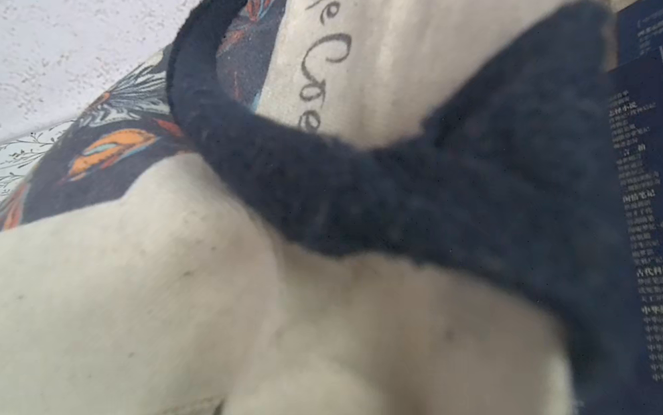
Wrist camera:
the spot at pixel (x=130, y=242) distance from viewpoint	4 inches
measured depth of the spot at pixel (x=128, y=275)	4 inches
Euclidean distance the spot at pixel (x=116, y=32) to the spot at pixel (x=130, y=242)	18 inches
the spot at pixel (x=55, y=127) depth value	18 inches
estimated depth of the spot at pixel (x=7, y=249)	5 inches
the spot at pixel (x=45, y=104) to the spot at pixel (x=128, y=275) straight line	19 inches
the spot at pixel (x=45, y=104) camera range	19 inches
